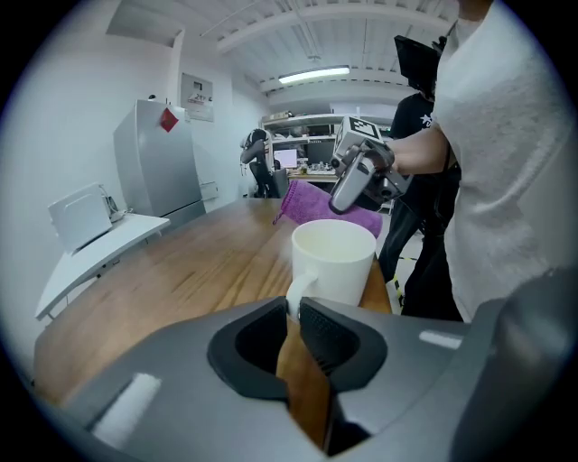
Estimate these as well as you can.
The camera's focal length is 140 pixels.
Camera-to-point <270, 189> range? Roughly is fine. -> 1.4 meters
How far into the scene is point <241, 187>, counting from the camera? Roughly is fine. -> 2.3 meters
Looking from the camera, how much further away is point <343, 109> than point <174, 278>? Roughly is fine. -> 2.4 meters
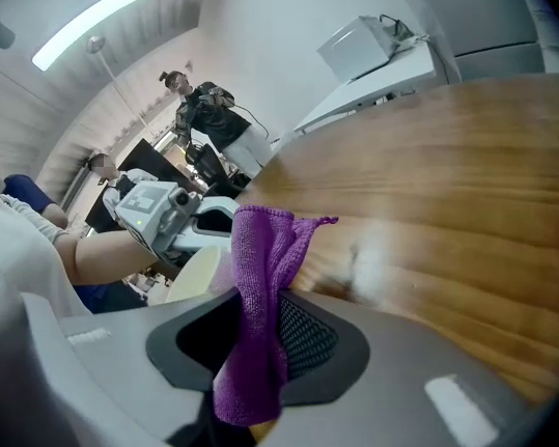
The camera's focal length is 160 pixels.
Camera-to-point <329, 175> range? Roughly is fine. -> 0.3 meters
How far into the scene is point <234, 186>, counting from the camera? Roughly is fine. -> 1.4 meters
Looking from the camera, how much further away is point <277, 198> than point <360, 206>? Roughly is fine. -> 0.2 meters
